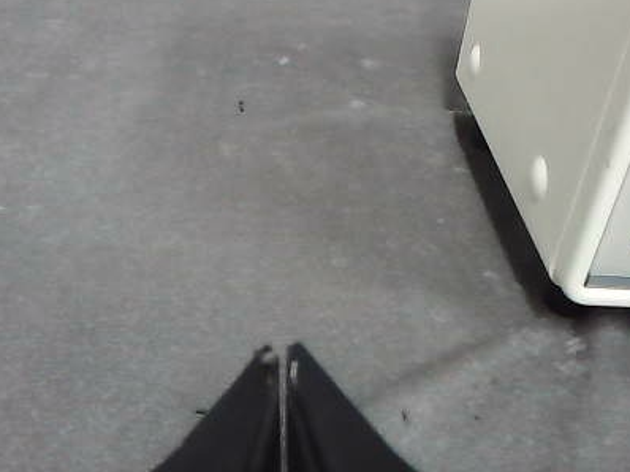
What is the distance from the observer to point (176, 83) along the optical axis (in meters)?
0.480

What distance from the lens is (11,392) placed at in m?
0.260

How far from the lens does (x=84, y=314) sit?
0.294 metres

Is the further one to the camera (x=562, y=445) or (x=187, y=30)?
(x=187, y=30)

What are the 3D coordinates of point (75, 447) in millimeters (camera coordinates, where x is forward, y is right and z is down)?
(244, -81, 71)

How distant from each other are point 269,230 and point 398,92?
0.187 metres

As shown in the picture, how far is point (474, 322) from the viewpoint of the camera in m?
0.310

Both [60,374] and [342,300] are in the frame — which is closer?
[60,374]

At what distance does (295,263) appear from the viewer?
0.333 m

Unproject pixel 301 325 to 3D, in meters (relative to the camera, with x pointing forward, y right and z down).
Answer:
(0.300, -0.006, 0.037)

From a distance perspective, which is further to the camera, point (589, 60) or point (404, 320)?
point (404, 320)

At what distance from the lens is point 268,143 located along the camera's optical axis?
1.383ft

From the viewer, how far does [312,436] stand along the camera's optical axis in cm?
9.0

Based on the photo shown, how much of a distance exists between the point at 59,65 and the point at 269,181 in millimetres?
204

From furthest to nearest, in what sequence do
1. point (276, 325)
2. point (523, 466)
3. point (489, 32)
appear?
1. point (489, 32)
2. point (276, 325)
3. point (523, 466)

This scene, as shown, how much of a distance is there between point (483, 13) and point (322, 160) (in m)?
0.124

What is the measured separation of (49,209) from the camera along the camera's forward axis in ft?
1.153

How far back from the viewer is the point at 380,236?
0.354 metres

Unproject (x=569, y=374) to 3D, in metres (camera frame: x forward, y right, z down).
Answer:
(0.290, 0.099, 0.054)

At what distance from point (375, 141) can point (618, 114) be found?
0.200m

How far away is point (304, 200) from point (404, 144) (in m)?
0.089

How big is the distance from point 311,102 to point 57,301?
23.3 centimetres

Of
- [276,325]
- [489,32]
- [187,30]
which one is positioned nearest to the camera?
[276,325]
